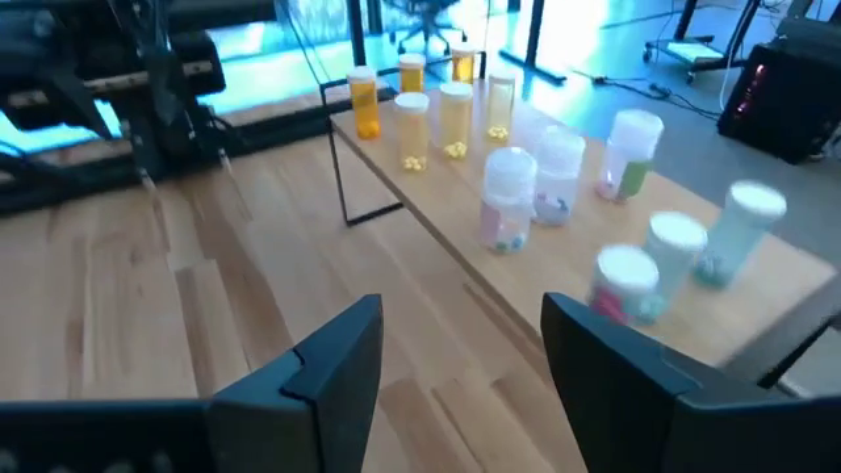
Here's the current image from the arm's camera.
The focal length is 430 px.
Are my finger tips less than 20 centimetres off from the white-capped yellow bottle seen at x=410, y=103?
no
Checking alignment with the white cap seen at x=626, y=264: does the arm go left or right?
right
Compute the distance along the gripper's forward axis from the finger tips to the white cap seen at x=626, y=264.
around 3.5 inches
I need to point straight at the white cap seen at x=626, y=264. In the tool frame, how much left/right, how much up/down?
right 3.3 inches and down 1.1 inches
